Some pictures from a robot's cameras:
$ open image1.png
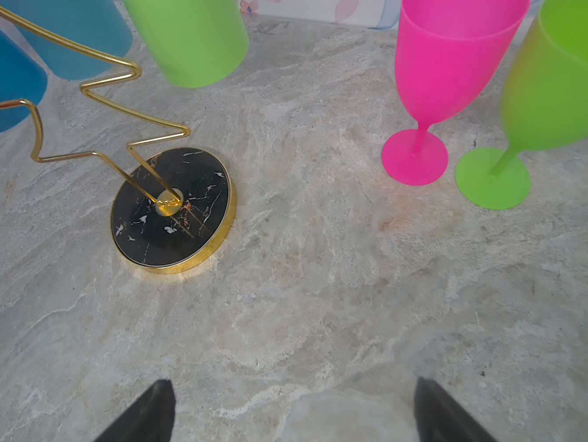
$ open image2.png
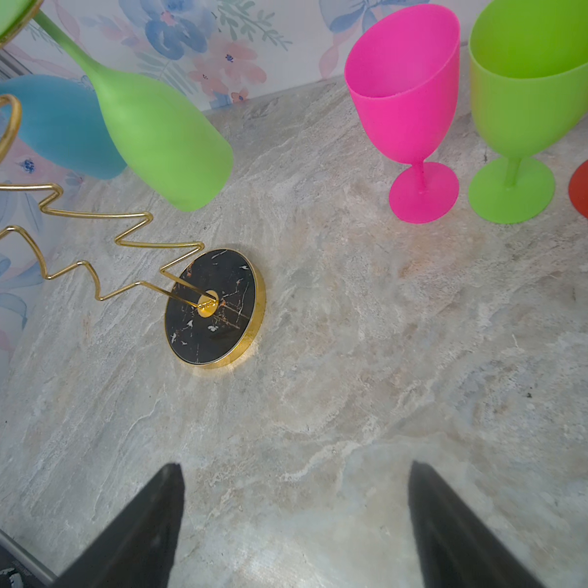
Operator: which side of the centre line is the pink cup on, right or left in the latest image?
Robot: right
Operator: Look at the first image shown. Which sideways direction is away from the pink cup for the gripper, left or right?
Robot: left
